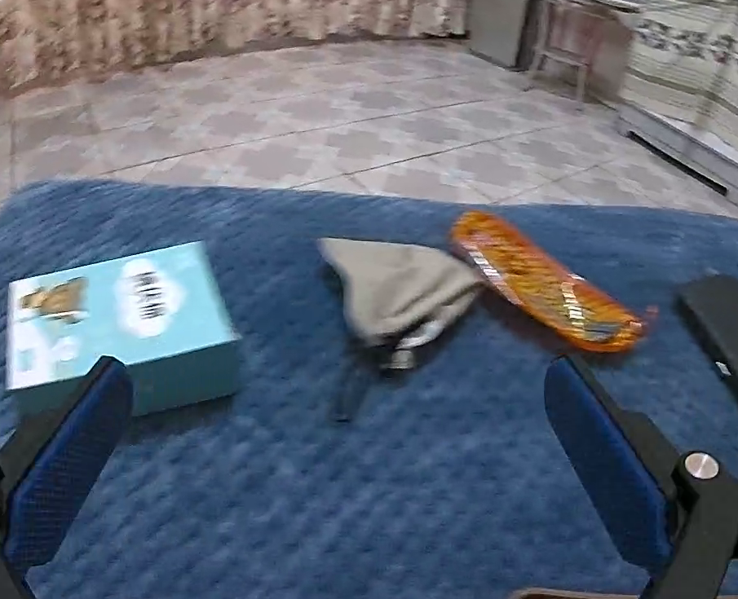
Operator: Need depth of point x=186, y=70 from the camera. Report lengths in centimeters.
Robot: 193.9 centimeters or so.
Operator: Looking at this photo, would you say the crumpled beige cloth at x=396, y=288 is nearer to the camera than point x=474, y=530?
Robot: no
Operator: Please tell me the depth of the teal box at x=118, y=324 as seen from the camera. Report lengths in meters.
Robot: About 0.212 meters from the camera.
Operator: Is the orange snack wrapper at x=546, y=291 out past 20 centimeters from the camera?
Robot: yes
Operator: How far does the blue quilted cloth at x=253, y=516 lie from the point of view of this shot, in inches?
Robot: Close to 8.1 inches.
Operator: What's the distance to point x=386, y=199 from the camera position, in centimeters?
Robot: The camera is 37.8 centimeters from point x=386, y=199.
